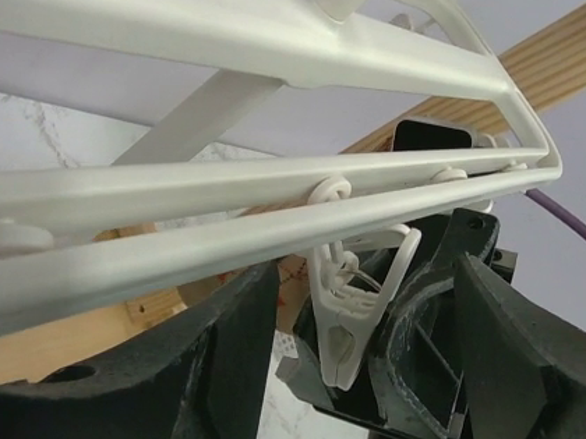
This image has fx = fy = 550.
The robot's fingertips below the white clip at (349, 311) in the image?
no
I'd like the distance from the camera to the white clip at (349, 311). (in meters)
0.151 meters
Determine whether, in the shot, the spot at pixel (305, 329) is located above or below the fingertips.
below
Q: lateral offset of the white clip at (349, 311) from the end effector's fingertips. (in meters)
left 0.003 meters
